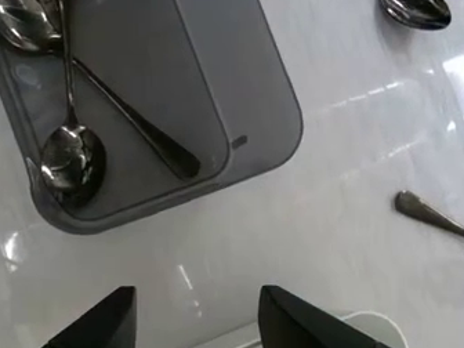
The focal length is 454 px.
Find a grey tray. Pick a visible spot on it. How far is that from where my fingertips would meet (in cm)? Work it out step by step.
Where the fingertips would meet: pixel (210, 313), depth ≈ 10.9 cm
Grey tray: pixel (143, 99), depth ≈ 29.3 cm
Forward = object depth − fingertip depth = 29.3 − 10.9 = 18.4 cm
Right of the fingertips ≈ -2.6 cm
Down from the fingertips ≈ -10.7 cm
Distance = √(forward² + right² + down²) = √(18.4² + (-2.6)² + (-10.7)²) = 21.4 cm
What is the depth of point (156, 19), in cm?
29.8
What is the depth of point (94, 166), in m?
0.271
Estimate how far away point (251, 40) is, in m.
0.313
